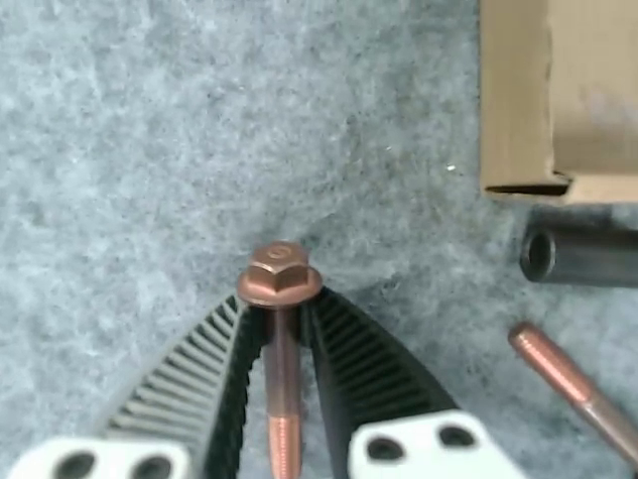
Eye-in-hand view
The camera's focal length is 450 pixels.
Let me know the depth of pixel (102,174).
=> 12.9 centimeters
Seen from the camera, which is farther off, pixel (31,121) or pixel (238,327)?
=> pixel (31,121)
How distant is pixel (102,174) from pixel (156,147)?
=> 1.7 centimeters
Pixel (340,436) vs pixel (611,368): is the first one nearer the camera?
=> yes
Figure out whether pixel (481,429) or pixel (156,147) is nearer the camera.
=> pixel (481,429)
